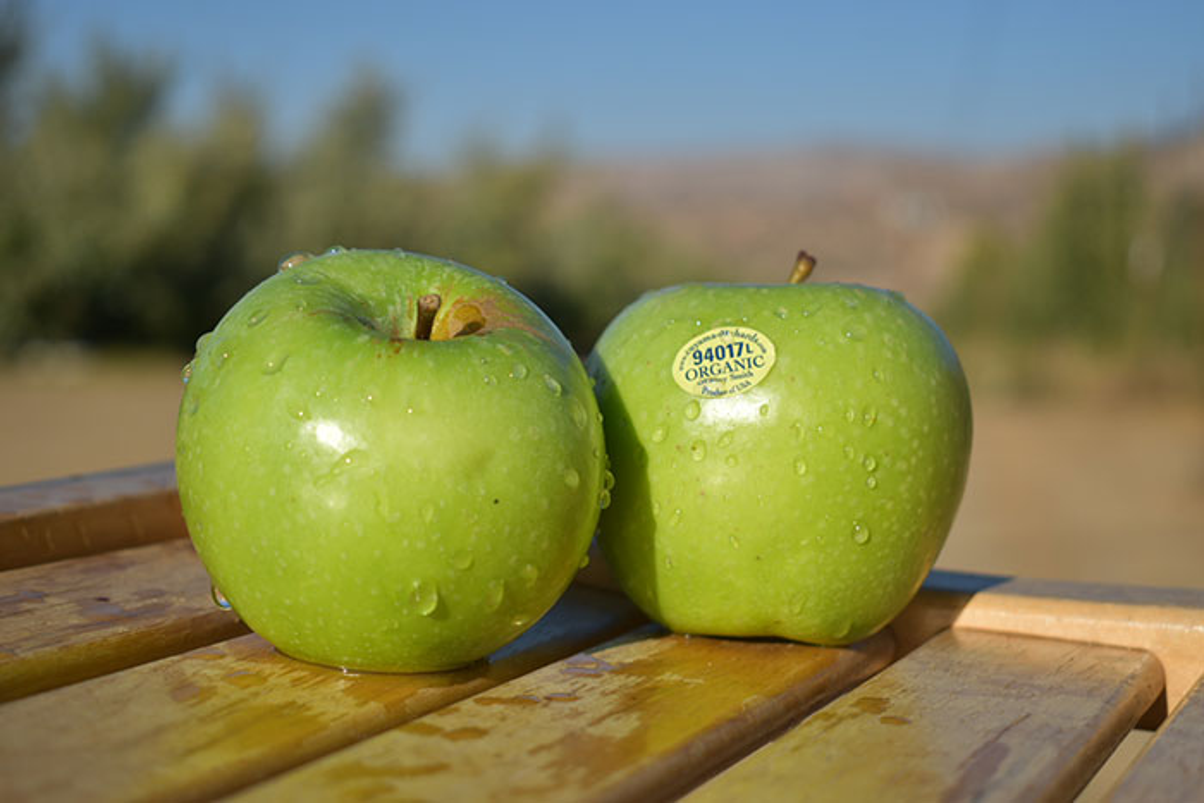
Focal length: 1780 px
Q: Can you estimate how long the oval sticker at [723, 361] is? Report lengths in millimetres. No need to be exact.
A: 21mm, roughly.
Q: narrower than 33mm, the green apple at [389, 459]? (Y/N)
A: N
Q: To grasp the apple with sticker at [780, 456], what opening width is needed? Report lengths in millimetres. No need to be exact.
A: I'd say 74mm.
